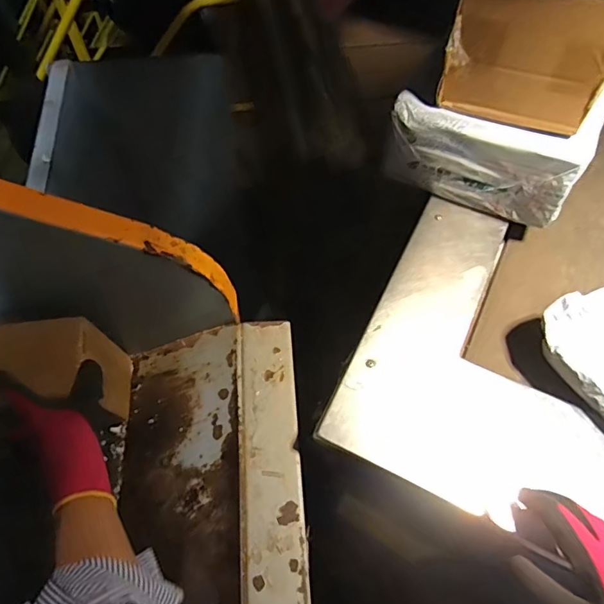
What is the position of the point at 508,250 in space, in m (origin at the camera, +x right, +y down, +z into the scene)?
(0.273, -0.066, 0.667)

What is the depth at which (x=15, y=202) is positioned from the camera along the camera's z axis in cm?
41.8

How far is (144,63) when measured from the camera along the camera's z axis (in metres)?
1.294

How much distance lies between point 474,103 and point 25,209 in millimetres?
508

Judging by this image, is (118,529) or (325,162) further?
(325,162)

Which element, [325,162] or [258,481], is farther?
[325,162]

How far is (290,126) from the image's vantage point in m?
1.425

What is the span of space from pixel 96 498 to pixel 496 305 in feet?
1.670

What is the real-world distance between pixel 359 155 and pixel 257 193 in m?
0.385

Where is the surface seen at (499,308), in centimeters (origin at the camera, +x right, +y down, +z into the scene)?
(24.4, 1.1, 61.8)

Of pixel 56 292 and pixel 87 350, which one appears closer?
pixel 87 350

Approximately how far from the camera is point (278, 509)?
19.46 inches

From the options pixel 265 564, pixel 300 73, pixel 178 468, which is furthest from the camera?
pixel 300 73

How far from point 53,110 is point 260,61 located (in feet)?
1.954

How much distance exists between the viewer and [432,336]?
1.859ft

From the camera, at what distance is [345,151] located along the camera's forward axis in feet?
4.596

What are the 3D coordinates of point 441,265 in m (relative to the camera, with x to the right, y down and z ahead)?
(0.173, -0.044, 0.621)

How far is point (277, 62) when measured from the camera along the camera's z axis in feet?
4.357

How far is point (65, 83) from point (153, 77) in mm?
280

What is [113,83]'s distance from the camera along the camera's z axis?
1.252 metres

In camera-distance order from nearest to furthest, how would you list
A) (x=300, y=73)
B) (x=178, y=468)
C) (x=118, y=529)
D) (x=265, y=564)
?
(x=118, y=529) < (x=265, y=564) < (x=178, y=468) < (x=300, y=73)

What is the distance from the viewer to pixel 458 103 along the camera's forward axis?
594 millimetres

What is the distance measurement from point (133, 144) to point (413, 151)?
100.0cm
